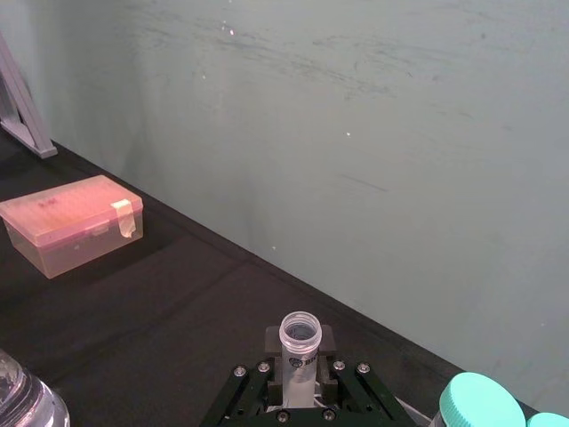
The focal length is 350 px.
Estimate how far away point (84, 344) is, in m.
0.299
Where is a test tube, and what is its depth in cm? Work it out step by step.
Position in the image: (300, 331)
Endpoints: (283, 359), (316, 359)
Size in the image = 316 − 283 = 33 px
Real size ≈ 1.4 cm
Depth = focal length × real size / size in the image = 350 × 1.4 / 33 = 14.8 cm
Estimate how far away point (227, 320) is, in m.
0.343
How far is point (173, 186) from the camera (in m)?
1.036
